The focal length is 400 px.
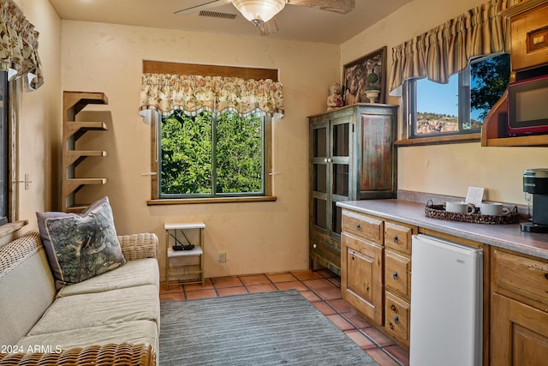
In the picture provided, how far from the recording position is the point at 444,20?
306 centimetres

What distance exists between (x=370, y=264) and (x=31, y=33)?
9.26 ft

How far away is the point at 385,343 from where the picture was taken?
9.11ft

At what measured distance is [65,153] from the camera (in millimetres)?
3426

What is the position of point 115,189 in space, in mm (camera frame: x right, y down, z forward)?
(-1612, 70, 4043)

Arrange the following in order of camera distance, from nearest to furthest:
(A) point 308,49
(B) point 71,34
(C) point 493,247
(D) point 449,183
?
1. (C) point 493,247
2. (D) point 449,183
3. (B) point 71,34
4. (A) point 308,49

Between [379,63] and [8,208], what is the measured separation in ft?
11.0

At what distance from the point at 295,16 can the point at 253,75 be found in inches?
34.5

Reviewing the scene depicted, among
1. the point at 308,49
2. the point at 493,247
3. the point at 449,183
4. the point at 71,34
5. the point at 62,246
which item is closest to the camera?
the point at 493,247

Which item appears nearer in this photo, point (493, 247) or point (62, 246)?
point (493, 247)

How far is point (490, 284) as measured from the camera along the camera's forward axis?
6.17 feet

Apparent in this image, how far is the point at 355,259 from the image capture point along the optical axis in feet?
10.3

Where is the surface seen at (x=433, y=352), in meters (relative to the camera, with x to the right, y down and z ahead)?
(0.87, 0.92, 2.17)

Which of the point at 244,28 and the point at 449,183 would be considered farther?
the point at 244,28

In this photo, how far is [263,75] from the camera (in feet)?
14.7

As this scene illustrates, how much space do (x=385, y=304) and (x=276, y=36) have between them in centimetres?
304

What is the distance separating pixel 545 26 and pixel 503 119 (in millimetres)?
529

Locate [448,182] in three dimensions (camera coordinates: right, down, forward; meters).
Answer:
(1.34, -0.01, 3.07)

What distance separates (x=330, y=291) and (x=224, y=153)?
6.06 ft

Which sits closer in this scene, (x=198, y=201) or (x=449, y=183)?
(x=449, y=183)

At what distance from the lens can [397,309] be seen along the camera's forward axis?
2.61 metres

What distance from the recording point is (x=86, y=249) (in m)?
2.58

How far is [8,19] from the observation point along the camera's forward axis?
2230mm
